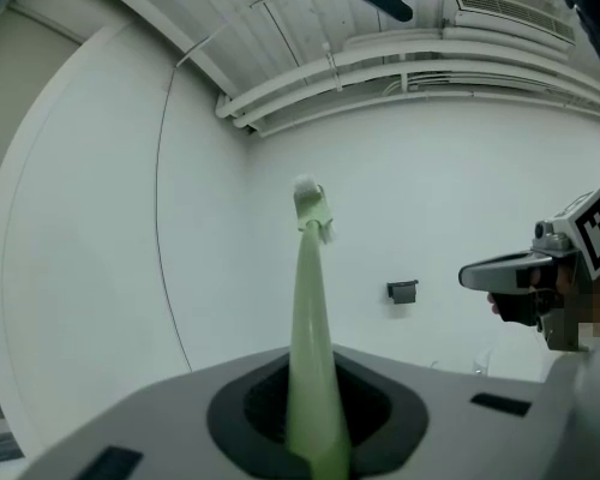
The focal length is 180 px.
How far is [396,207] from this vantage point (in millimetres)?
1131

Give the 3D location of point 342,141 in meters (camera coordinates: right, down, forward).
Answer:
(0.344, -0.829, 1.398)

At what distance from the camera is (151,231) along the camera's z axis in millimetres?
761

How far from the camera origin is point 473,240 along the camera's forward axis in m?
0.891

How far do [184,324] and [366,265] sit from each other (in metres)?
1.132

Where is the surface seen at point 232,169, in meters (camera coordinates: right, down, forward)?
(-0.580, -0.609, 1.479)

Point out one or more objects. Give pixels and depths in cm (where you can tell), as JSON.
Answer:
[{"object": "handle", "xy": [313, 360]}, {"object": "bristles", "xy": [305, 184], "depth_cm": 23.9}]

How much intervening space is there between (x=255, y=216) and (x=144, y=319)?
45.26 inches

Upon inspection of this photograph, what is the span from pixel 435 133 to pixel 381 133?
43.0 centimetres

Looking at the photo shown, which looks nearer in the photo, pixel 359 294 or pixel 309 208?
pixel 309 208

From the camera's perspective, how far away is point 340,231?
125.0cm

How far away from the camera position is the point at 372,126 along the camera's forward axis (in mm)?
1323

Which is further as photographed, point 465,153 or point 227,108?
point 227,108

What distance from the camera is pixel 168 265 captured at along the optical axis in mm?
809

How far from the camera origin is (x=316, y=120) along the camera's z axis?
1.554 m

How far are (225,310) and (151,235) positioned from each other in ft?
2.072

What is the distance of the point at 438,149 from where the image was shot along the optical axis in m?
1.084

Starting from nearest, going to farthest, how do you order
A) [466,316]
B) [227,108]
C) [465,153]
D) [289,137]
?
1. [466,316]
2. [465,153]
3. [227,108]
4. [289,137]
